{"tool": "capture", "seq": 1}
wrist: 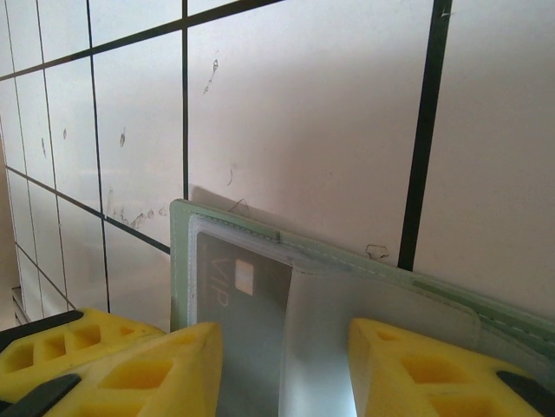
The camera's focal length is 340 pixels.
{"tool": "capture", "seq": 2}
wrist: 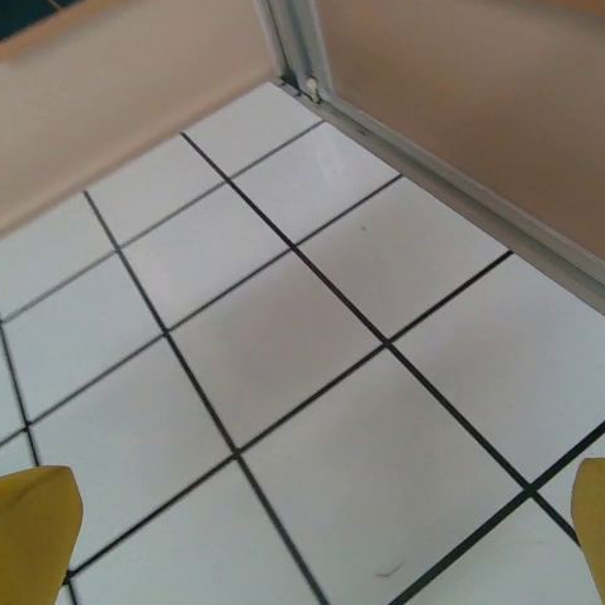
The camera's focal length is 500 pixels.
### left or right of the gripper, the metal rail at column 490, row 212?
right

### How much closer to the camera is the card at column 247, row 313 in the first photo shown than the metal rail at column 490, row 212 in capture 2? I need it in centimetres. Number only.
21

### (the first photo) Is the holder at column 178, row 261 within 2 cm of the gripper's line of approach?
No.

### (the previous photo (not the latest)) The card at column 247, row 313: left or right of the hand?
left

